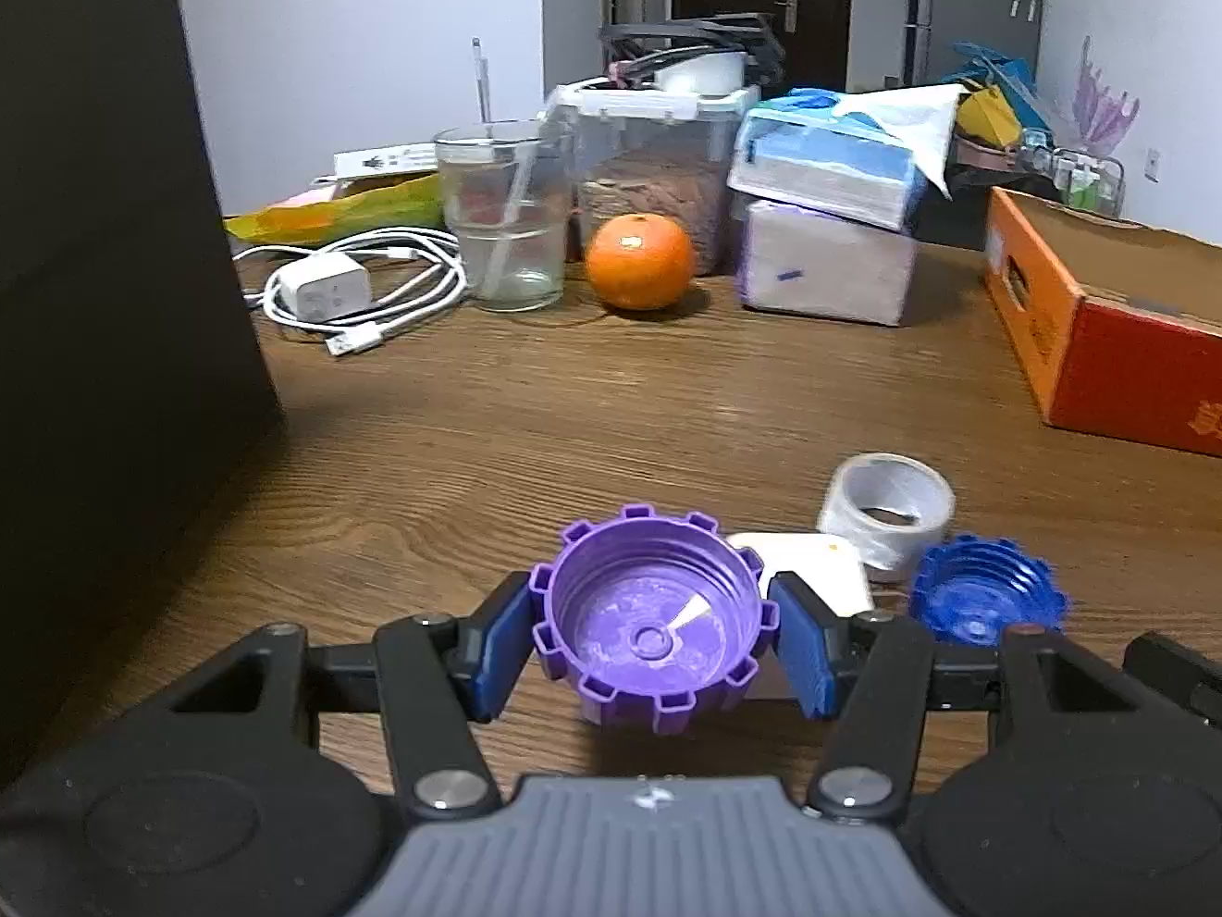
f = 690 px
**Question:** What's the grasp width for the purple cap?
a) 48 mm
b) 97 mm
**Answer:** a

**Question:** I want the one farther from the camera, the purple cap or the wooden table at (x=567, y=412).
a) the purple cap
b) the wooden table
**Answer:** b

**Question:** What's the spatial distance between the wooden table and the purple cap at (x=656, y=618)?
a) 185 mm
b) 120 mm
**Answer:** a

